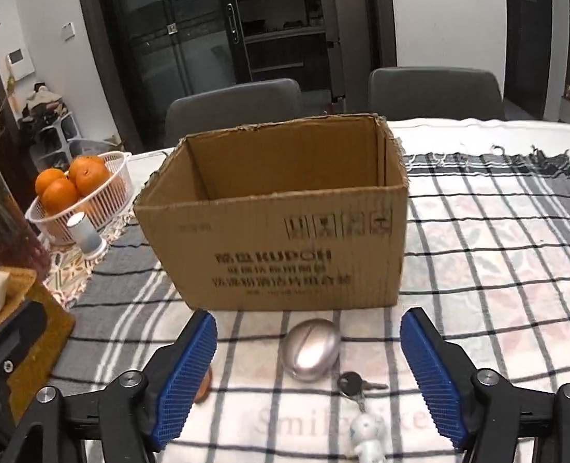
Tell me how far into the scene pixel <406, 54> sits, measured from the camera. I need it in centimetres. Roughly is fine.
around 124 cm
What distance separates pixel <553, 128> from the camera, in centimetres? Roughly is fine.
around 57 cm
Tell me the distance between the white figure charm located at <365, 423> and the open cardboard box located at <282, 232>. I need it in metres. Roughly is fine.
around 0.16 m
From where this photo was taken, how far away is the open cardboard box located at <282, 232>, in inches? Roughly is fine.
around 10 in
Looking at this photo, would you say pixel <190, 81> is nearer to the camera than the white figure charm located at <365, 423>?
no
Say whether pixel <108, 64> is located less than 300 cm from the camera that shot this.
yes
